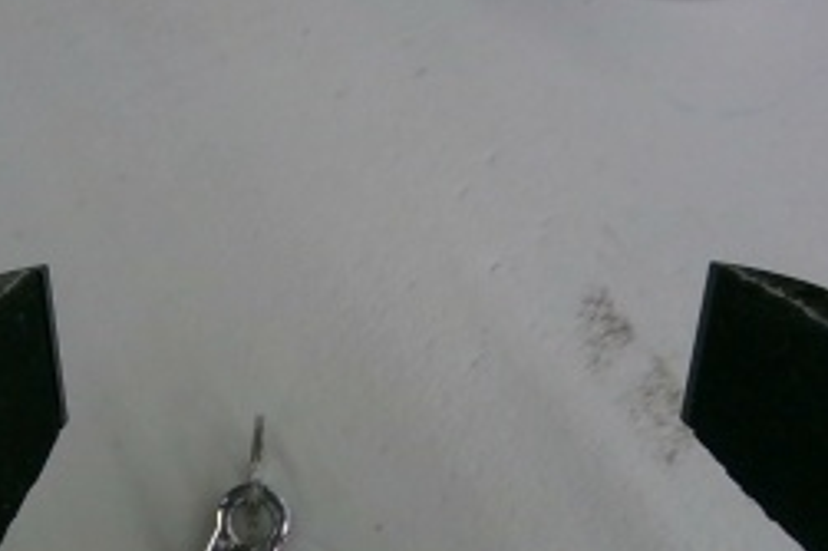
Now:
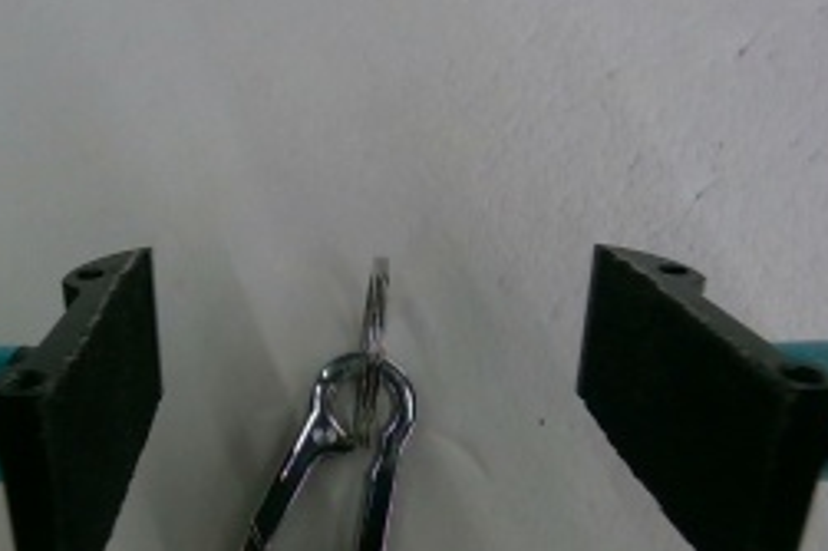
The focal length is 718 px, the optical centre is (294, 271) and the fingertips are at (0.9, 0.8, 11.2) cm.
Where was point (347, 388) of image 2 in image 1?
[241, 511]
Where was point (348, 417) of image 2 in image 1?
[242, 532]
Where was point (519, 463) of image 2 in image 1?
out of view
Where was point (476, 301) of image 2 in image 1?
[328, 444]
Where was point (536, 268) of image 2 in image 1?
[368, 420]
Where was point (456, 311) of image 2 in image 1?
[315, 451]
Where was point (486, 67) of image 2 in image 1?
[327, 284]
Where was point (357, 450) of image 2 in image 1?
out of view
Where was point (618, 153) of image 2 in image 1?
[419, 338]
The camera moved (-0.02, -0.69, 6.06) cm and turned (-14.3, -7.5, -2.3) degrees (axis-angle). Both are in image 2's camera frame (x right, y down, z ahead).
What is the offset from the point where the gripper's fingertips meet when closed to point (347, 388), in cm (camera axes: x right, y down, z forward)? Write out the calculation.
Match in image 1: (241, 511)
Lens distortion: small
Without the rotation = (241, 511) rotated by (14.3, 7.5, 2.3) degrees = (330, 323)
Shift in y = 323 - 388 = -65 px
Pixels from centre = 323 - 271 = 52 px
Depth = (focal length * move down - pixels from centre * move ahead) / shift = (718 * (-0.69) - 52 * 6.06) / (-65) = (-495.42 - 315.12) / (-65) = -810.54 / (-65) = 12.5 cm
Right of the camera = (x - centre x) * depth / focal length = (347 - 294) * 12.5 / 718 = 0.9 cm
Down from the camera = (y - centre y) * depth / focal length = (388 - 271) * 12.5 / 718 = 2.0 cm
From the fingertips = (right, down, depth) - fingertips = (0.9, 2.0, 12.5) - (0.9, 0.8, 11.2) = (0.0, 1.2, 1.3) cm
Is that point where the fingertips would close? maybe
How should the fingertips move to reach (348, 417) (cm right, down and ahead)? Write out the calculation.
Match in image 1: (242, 532)
Lens distortion: small
Without the rotation = (242, 532) rotated by (14.3, 7.5, 2.3) degrees = (330, 342)
Shift in y = 342 - 417 = -75 px
Pixels from centre = 342 - 271 = 71 px
Depth = (focal length * move down - pixels from centre * move ahead) / shift = (718 * (-0.69) - 71 * 6.06) / (-75) = (-495.42 - 430.26) / (-75) = -925.68 / (-75) = 12.3 cm
Right of the camera = (x - centre x) * depth / focal length = (348 - 294) * 12.3 / 718 = 0.9 cm
Down from the camera = (y - centre y) * depth / focal length = (417 - 271) * 12.3 / 718 = 2.5 cm
From the fingertips = (right, down, depth) - fingertips = (0.9, 2.5, 12.3) - (0.9, 0.8, 11.2) = (0.0, 1.7, 1.1) cm
Is that point where the fingertips would close? no
